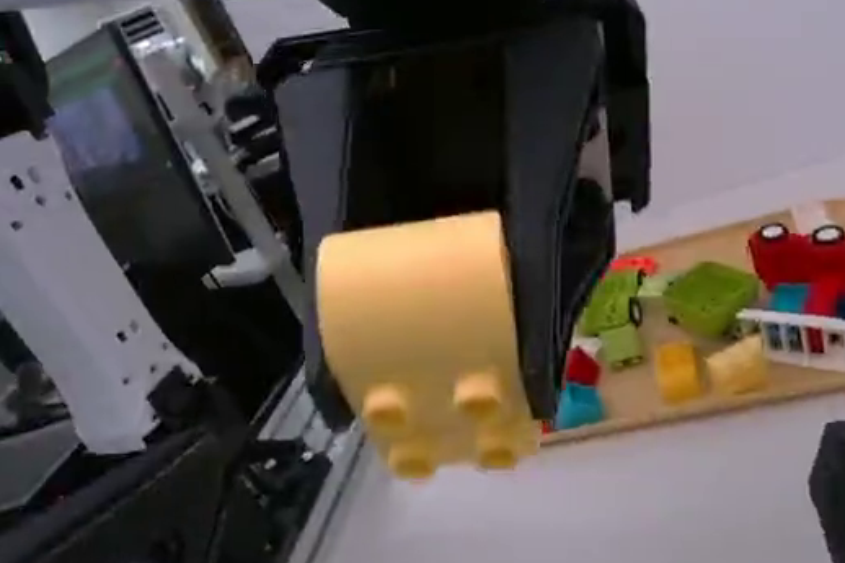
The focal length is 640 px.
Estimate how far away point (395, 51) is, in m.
0.149
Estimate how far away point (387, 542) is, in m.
0.512
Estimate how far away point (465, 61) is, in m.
0.149
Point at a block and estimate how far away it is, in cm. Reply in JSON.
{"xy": [428, 327], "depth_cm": 10.5}
